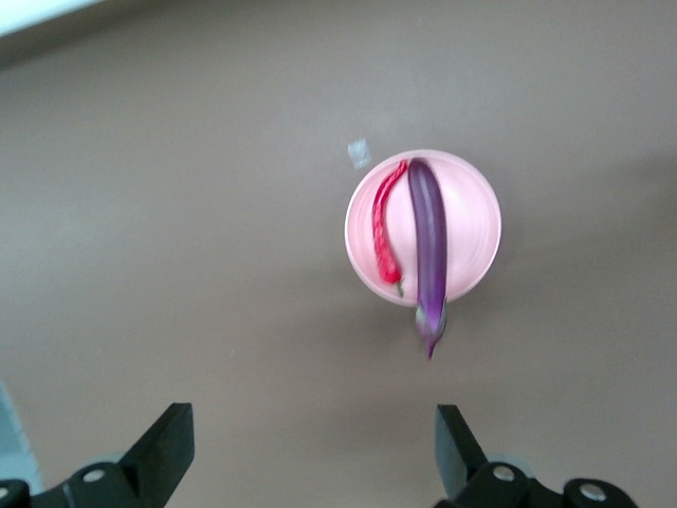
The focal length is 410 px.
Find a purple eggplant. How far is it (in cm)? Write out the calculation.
Position in the image: (424, 187)
Opposite edges: (425, 161), (434, 345)
Apparent size = √((434 − 425)² + (345 − 161)²) = 184 px
True size ≈ 23.1 cm
Distance from the camera = focal length × true size / apparent size = 410 × 23.1 / 184 = 51.5 cm
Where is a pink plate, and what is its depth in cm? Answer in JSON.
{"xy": [471, 203], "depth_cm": 52.6}
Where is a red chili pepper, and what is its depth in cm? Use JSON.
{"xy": [388, 267], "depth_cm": 53.6}
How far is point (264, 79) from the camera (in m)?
0.539
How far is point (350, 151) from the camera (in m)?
0.542
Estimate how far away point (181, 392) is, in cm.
64.4
